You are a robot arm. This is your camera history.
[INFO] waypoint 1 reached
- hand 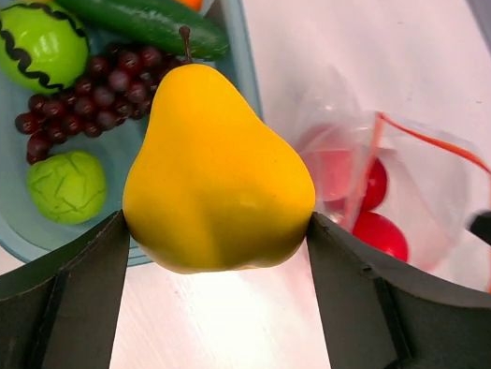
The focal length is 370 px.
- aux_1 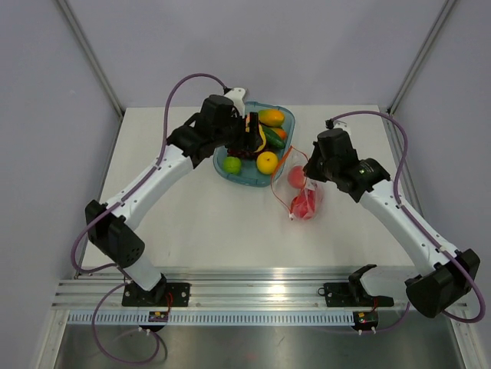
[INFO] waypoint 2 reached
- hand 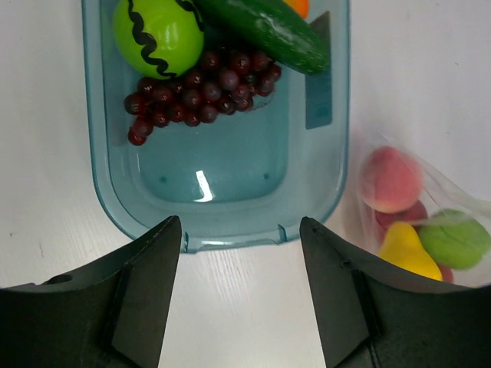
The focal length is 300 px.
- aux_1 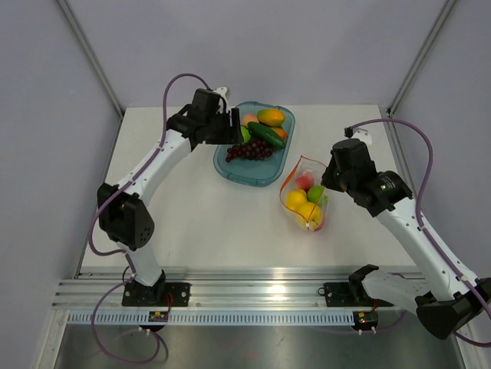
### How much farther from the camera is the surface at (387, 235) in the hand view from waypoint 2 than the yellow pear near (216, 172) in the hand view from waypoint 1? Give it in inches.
9.4

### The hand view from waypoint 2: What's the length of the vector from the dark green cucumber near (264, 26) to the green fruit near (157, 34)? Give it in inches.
3.9

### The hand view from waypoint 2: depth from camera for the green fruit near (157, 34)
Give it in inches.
10.0

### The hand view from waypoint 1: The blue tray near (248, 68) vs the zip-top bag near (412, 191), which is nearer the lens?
blue tray

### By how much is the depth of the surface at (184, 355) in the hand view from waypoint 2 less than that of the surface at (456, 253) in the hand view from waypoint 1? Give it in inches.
5.9

